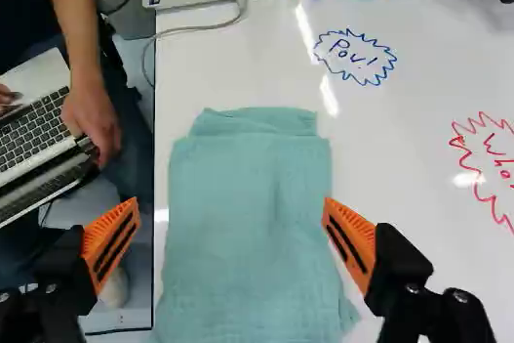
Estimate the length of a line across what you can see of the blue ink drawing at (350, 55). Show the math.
Actual span ≈ 10.8 cm
Endpoints: (315, 41), (391, 72)
Span in the image = √((391 - 315)² + (72 - 41)²) = 82 px
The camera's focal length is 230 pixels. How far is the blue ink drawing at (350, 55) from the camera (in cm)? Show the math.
Distance = focal length × actual span / span in the image = 230 × 10.8 / 82 = 30.3 cm
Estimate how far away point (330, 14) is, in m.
0.353
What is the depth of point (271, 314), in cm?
19.2
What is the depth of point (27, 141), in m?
0.450
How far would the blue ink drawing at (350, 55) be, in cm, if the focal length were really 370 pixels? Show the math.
Distance = focal length × actual span / span in the image = 370 × 10.8 / 82 = 48.7 cm
